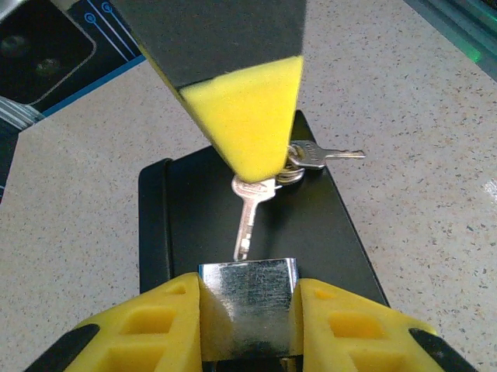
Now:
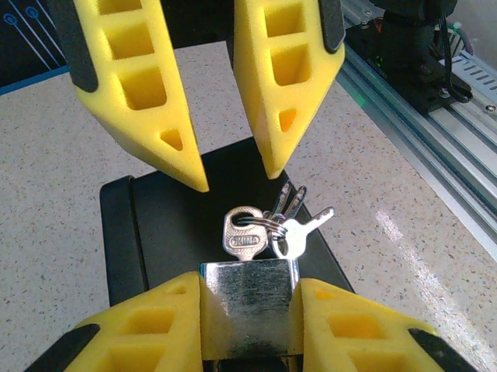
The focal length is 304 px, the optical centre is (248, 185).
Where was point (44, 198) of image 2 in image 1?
[132, 189]
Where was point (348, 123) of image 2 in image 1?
[458, 87]
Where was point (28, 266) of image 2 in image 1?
[124, 254]
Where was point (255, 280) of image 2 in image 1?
moved
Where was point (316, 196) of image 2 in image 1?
[418, 182]
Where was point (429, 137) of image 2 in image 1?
out of view
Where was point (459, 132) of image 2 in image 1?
out of view
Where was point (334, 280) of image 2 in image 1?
on the gripper
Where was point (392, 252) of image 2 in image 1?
out of view
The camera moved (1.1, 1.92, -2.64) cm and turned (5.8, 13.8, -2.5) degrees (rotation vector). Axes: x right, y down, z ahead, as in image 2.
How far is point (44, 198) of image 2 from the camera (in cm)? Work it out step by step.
In image 1: (132, 189)
Lens distortion: small
Without the rotation = (132, 189) rotated by (-5.8, -13.8, 2.5) degrees = (36, 215)
Parallax in y = 215 - 198 = 17 px
Pixels from centre = 215 - 185 = 30 px
Depth = (focal length * move down - pixels from centre * move ahead) / parallax = (304 * 1.92 - 30 * (-2.64)) / 17 = (583.68 - (-79.2)) / 17 = 662.88 / 17 = 39.0 cm
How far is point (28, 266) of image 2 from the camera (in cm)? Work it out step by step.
In image 1: (124, 254)
Lens distortion: small
Without the rotation = (124, 254) rotated by (-5.8, -13.8, 2.5) degrees = (17, 292)
Parallax in y = 292 - 266 = 26 px
Pixels from centre = 292 - 185 = 107 px
Depth = (focal length * move down - pixels from centre * move ahead) / parallax = (304 * 1.92 - 107 * (-2.64)) / 26 = (583.68 - (-282.48)) / 26 = 866.16 / 26 = 33.3 cm
